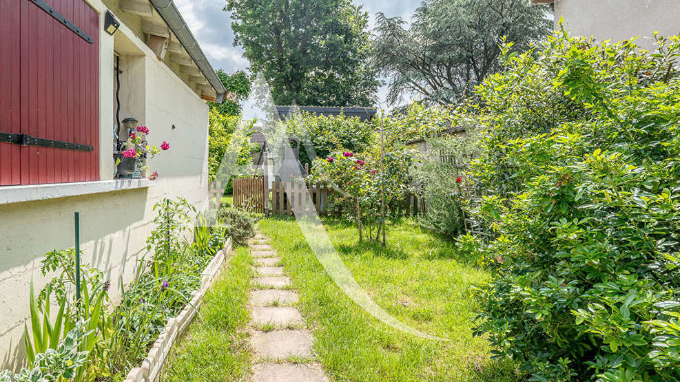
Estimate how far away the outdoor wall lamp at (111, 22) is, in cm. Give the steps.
Endpoints: (108, 9), (109, 34)
Real span ≈ 20.0 cm
Span in the image = √((109 - 108)² + (34 - 9)²) = 25 px
Focal length ≈ 340 px
Distance from the camera = focal length × real span / span in the image = 340 × 20.0 / 25 = 272.0 cm
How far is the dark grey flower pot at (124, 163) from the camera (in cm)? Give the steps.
Endpoints: (118, 152), (118, 178)
Real span ≈ 22.7 cm
Span in the image = 178 - 152 = 26 px
Distance from the camera = focal length × real span / span in the image = 340 × 22.7 / 26 = 296.8 cm
